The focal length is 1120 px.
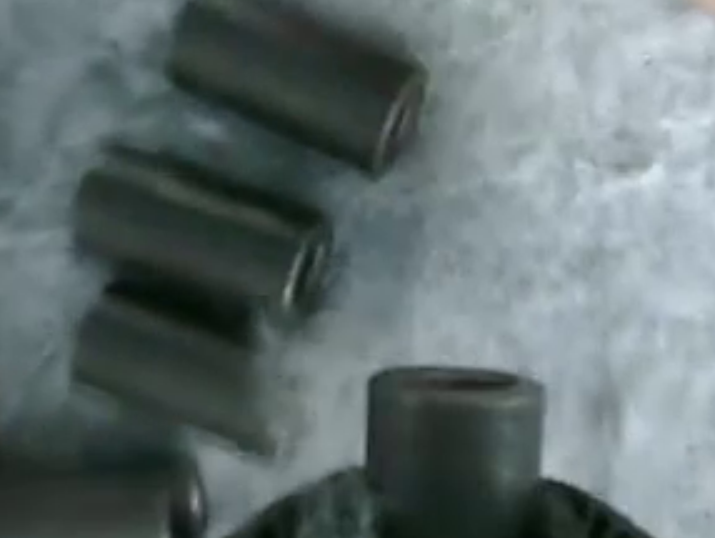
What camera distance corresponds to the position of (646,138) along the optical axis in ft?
0.550

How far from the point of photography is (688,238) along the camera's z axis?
6.57 inches

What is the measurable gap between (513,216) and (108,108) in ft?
0.214

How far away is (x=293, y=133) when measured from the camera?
16.8cm

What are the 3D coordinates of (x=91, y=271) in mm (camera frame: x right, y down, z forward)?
(-41, 0, 184)

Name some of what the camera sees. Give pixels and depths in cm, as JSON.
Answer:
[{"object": "black sleeve", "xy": [456, 446], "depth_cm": 11.3}]

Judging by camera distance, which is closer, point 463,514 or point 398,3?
point 463,514

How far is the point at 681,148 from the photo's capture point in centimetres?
16.7

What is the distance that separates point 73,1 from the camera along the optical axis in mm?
184

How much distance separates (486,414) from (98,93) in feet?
0.319

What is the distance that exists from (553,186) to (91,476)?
0.082m

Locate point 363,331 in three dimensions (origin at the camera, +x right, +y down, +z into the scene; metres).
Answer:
(0.001, 0.010, 0.177)

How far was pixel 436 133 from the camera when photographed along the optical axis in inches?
6.85

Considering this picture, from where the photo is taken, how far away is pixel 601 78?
0.554ft

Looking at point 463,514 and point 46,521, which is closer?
point 463,514

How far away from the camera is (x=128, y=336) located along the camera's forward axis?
0.169m

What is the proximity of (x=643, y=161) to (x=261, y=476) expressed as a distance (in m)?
0.077
